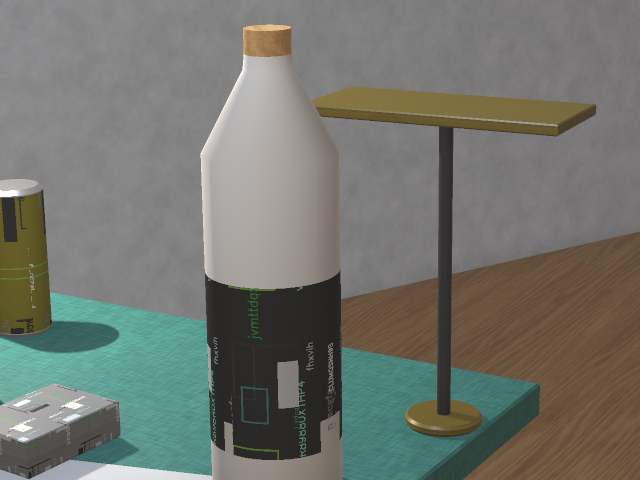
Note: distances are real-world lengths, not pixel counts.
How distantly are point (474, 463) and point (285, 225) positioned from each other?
286 mm

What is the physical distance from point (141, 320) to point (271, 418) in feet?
1.42

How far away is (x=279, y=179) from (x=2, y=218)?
17.82 inches

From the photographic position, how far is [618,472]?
2.91 meters

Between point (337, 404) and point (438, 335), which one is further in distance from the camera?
point (438, 335)

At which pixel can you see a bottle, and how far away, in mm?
(272, 275), 912 mm

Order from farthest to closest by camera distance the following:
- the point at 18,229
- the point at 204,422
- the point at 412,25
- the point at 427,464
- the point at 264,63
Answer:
the point at 412,25, the point at 18,229, the point at 204,422, the point at 427,464, the point at 264,63

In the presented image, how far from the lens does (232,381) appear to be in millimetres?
940

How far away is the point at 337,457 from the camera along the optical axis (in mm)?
974

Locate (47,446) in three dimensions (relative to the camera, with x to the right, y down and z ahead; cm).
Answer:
(-19.0, 14.4, 102.7)

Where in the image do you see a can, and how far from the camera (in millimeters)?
(23, 260), 1286 millimeters

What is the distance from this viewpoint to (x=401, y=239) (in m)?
4.09

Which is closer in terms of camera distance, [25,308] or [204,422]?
[204,422]

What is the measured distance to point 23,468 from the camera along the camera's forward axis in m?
1.02

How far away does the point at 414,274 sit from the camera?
4.15 m

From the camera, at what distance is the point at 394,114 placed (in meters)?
1.02

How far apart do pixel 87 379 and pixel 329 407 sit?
0.32 metres

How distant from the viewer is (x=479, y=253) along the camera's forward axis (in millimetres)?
4272

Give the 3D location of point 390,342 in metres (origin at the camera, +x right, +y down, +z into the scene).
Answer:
(0.176, 0.255, 3.672)
